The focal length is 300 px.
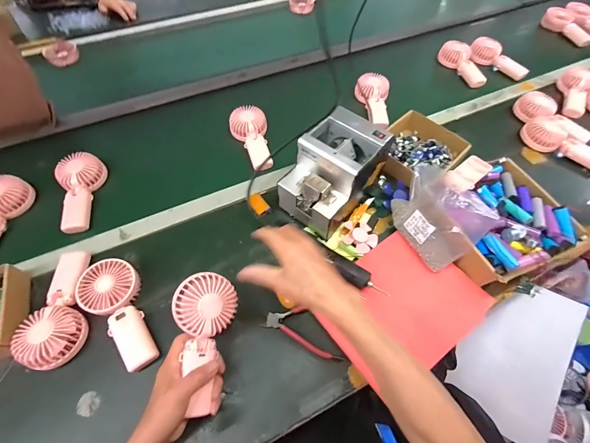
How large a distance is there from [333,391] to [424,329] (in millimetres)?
171

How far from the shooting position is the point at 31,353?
42.6cm

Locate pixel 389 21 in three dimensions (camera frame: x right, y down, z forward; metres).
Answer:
(0.359, -0.752, 1.124)

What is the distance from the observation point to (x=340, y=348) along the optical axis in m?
0.471

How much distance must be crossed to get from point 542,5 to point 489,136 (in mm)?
735

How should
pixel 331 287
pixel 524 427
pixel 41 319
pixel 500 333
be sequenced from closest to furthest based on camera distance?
pixel 331 287 < pixel 41 319 < pixel 524 427 < pixel 500 333

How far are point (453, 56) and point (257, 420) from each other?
101.8 cm

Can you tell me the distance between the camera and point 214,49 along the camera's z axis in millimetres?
1085

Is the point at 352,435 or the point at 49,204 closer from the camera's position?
the point at 352,435

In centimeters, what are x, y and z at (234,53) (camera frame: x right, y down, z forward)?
(-22.5, -62.5, 111.7)

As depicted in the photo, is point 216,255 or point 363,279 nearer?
point 363,279

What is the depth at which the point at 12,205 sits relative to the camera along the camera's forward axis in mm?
591

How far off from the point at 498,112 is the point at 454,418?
750 millimetres

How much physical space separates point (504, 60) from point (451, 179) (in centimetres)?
56.2

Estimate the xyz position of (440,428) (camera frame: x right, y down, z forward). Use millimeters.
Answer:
(153, 217, 312)

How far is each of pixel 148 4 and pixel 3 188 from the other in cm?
90.4

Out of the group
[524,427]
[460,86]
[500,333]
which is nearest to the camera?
[524,427]

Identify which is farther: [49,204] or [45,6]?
[45,6]

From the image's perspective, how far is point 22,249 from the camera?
59.1cm

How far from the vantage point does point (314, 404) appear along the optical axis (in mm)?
440

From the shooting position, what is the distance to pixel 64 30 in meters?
0.967

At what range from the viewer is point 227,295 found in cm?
43.3

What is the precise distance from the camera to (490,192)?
57.5 centimetres
